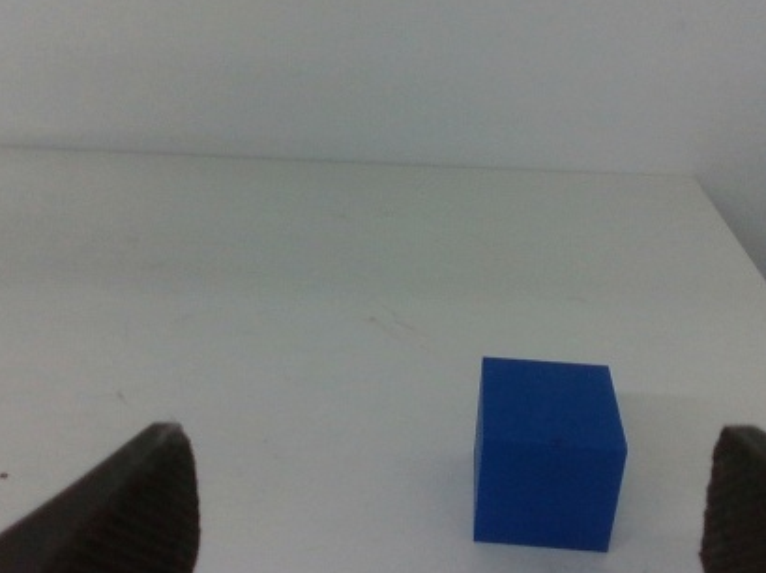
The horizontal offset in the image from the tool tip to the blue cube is 0.04 m right.
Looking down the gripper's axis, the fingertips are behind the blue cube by 0.15 m.
